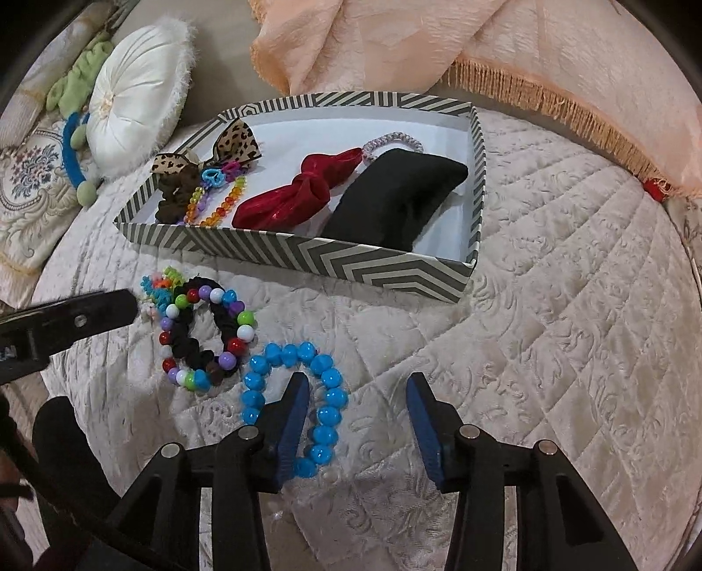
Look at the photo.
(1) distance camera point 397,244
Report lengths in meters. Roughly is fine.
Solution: 0.13
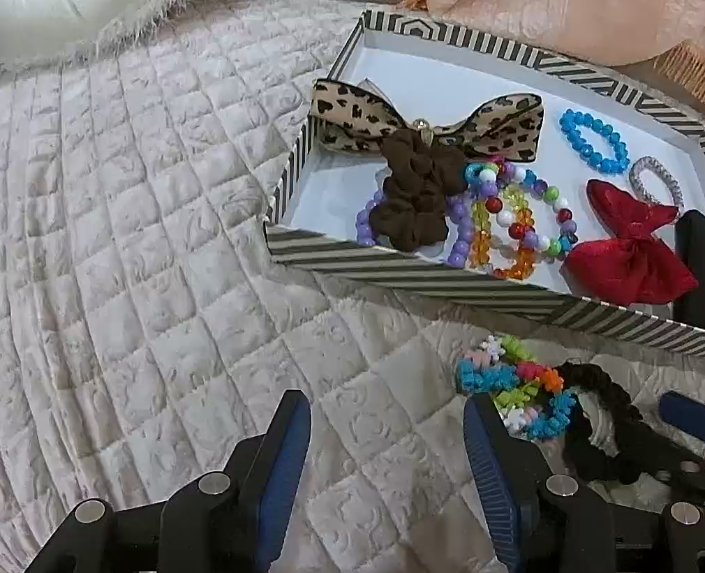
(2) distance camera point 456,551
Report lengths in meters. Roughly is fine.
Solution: 0.16
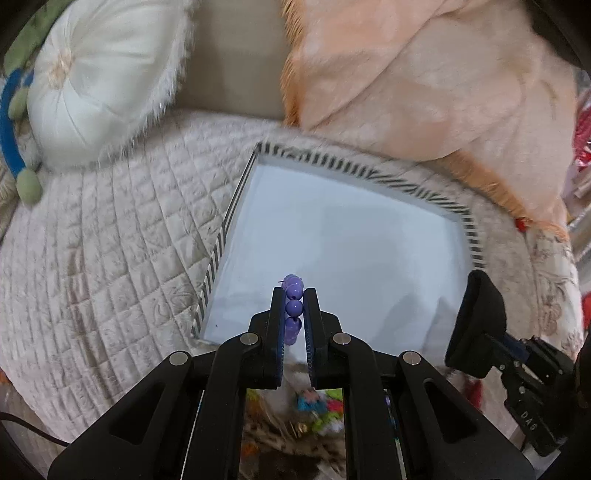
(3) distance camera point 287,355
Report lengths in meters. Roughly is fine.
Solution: 0.19
